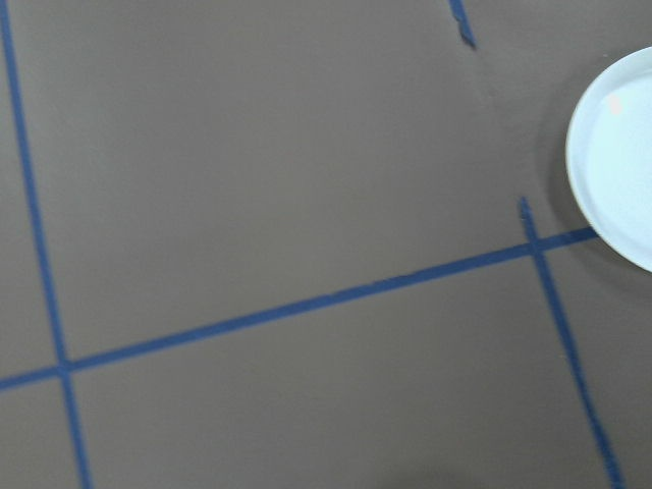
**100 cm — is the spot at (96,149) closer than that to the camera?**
Yes.

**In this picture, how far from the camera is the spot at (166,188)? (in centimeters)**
43.7 cm.

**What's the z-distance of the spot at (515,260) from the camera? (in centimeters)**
38.8 cm.

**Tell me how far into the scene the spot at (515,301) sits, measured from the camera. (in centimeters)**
38.4 cm.

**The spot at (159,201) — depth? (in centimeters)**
43.6 cm.

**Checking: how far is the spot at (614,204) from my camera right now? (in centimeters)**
37.8 cm.

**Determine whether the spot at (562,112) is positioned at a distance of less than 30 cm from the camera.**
No.

